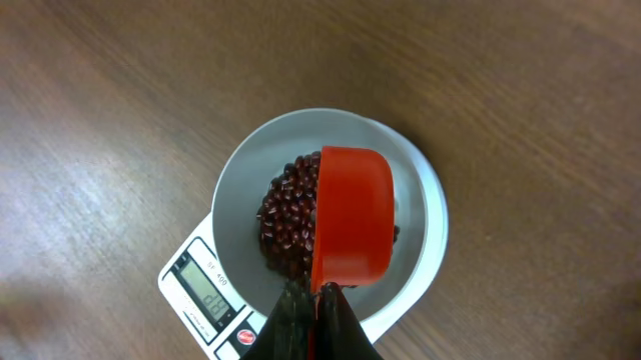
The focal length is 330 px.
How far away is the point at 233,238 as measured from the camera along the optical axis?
0.196 meters

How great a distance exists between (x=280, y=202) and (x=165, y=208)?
0.139 m

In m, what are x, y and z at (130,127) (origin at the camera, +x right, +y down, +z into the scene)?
(-0.185, -0.052, 0.320)

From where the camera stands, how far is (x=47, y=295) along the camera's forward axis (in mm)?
314

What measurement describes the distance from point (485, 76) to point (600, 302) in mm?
172

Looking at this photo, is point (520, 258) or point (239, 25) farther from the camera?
point (239, 25)

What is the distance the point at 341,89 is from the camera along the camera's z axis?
0.897ft

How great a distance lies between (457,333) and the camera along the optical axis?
0.738ft

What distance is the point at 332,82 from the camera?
0.276m

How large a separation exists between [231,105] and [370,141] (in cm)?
15.7

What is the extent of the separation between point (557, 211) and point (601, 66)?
109 mm

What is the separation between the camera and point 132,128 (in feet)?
1.048

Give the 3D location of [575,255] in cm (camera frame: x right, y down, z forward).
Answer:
(17.2, 5.1, 21.5)

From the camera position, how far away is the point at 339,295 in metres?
0.082

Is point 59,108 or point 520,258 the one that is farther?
point 59,108

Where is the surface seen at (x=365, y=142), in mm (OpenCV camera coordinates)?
(28, -22, 196)

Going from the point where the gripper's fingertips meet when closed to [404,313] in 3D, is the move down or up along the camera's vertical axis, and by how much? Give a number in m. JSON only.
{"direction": "down", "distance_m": 0.055}

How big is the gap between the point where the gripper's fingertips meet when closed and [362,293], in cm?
11.0

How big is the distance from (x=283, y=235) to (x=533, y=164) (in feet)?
0.599

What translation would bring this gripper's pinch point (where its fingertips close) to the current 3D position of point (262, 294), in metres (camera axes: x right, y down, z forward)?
(-0.031, 0.031, 0.091)

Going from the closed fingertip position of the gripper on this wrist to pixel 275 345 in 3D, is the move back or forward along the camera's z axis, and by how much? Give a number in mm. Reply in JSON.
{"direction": "back", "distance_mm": 34}

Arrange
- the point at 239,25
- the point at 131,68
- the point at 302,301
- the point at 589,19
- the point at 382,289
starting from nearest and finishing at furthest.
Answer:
the point at 302,301
the point at 382,289
the point at 589,19
the point at 239,25
the point at 131,68

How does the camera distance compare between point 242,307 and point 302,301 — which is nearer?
point 302,301

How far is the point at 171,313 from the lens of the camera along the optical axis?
0.279 metres

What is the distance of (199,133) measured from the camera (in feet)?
0.983

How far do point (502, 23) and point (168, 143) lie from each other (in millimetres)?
302

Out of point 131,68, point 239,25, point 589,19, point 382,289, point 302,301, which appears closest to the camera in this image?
point 302,301
